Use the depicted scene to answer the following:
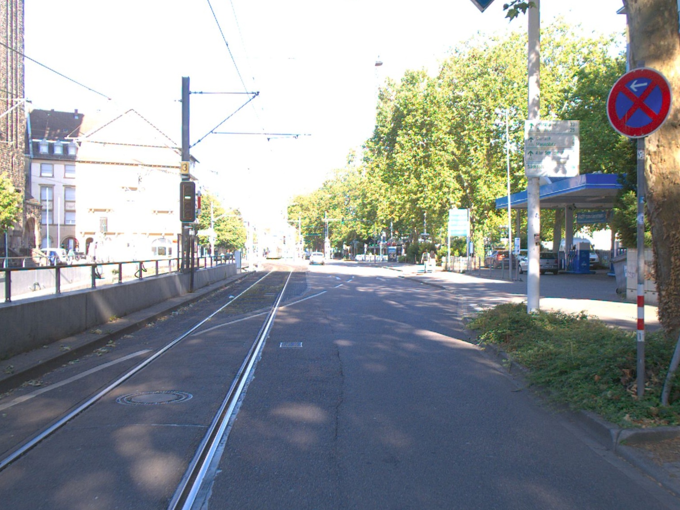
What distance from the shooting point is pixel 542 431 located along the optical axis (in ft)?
21.4

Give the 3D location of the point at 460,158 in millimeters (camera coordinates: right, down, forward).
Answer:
(10962, -8325, 65335)

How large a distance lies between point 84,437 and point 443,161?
59713 mm

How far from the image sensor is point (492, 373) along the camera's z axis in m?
9.52

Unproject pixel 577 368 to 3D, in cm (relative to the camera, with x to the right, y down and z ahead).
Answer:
(256, 117, 775)

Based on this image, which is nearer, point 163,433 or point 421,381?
point 163,433

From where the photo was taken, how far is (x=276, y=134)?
81.3 ft

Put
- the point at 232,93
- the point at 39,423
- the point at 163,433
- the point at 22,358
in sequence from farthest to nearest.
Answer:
the point at 232,93
the point at 22,358
the point at 39,423
the point at 163,433

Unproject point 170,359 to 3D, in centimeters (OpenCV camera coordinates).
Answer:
(-251, 147, 1074)

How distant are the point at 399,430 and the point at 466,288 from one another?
24877 millimetres

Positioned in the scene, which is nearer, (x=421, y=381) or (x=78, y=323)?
(x=421, y=381)

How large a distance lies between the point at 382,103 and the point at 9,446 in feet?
205

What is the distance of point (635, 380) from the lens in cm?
682

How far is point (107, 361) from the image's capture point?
1035 centimetres

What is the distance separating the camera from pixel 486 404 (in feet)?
24.8

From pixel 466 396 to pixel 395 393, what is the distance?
2.61ft

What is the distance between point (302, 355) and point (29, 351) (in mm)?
3826

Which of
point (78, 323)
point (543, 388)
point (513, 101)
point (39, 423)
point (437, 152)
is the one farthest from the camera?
point (437, 152)

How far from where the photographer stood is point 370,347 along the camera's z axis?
39.5 ft

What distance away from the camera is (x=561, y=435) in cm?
629

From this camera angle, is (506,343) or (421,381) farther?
(506,343)

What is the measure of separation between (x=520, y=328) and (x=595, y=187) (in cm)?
2523

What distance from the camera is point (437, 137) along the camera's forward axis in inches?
2520
